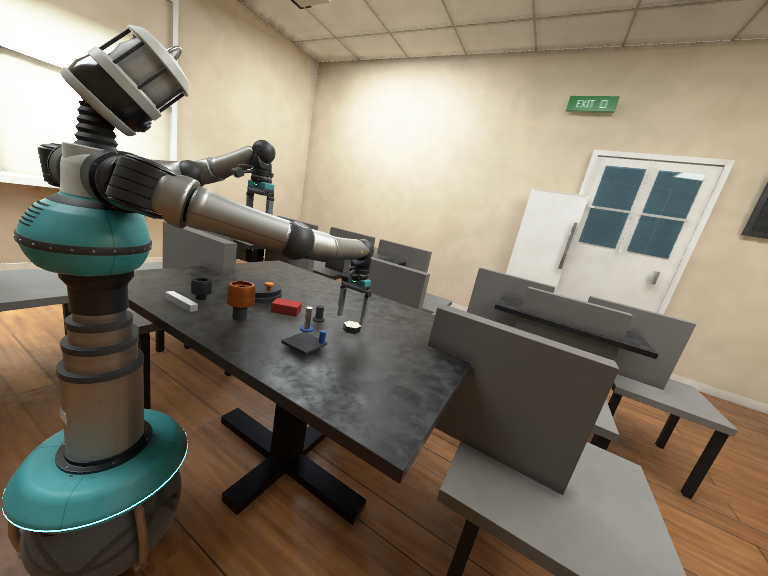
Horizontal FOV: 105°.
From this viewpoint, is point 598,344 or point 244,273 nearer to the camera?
point 244,273

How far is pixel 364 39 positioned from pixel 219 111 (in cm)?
203.9

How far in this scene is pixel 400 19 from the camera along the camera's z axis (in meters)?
3.235

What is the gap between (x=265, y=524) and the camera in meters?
1.059

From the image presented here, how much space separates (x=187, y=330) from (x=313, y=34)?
183.12 inches

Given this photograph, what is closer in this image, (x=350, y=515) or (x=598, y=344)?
(x=350, y=515)

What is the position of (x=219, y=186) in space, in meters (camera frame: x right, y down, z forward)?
(-2.172, -1.340, 3.906)

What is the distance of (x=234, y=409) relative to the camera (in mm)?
1504

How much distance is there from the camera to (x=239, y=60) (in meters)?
3.670

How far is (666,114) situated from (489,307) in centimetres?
278.8

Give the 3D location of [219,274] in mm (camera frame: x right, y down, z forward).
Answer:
(-725, -59, 1303)

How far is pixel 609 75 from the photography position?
3.031 meters

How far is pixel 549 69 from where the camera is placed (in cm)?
326.4

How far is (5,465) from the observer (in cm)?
108.0

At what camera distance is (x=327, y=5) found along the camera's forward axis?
3247 mm

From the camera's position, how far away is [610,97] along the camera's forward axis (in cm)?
299.0

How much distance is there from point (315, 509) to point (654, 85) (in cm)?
441.0

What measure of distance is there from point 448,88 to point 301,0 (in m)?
2.137

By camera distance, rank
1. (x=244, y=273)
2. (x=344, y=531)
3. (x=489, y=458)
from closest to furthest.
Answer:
(x=489, y=458) → (x=344, y=531) → (x=244, y=273)

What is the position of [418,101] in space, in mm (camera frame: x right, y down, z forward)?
(466, -2521, 4000)

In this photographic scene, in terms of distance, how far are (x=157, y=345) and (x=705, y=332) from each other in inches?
187.70

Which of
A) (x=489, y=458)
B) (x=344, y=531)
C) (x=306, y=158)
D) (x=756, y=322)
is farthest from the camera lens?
(x=306, y=158)

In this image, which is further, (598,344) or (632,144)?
(632,144)
